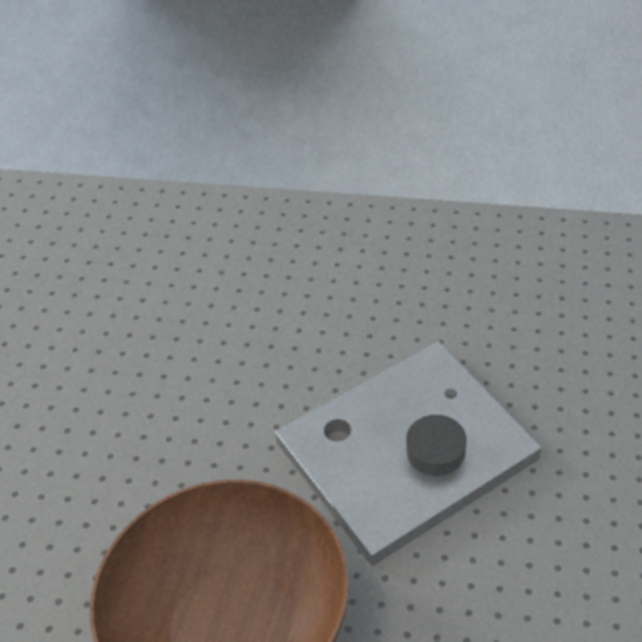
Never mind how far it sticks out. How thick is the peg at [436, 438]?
1.5 inches
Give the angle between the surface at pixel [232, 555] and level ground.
32°
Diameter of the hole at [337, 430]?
0.7 inches
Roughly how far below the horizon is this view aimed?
48°
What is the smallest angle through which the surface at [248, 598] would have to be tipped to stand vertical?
90°
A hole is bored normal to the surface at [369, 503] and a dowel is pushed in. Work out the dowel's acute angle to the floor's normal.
0°
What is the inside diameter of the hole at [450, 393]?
0.4 inches
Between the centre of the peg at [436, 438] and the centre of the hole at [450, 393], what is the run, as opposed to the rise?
1.9 inches
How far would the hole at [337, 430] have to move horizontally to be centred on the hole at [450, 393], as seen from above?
3.2 inches
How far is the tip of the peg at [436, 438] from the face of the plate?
0.5 inches
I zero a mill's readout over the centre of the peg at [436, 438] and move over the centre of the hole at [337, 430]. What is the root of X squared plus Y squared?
2.6 inches
